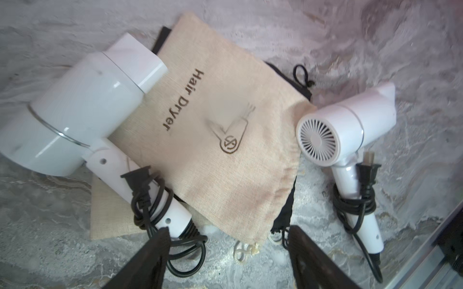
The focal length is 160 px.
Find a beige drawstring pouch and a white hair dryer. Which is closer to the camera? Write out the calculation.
Beige drawstring pouch: at (209, 128), depth ≈ 22.5 cm
White hair dryer: at (341, 128), depth ≈ 19.0 cm
Compare the depths: 19.0 < 22.5
Closer: white hair dryer
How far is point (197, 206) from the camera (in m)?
0.202
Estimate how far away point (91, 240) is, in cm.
19.7
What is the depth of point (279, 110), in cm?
22.4
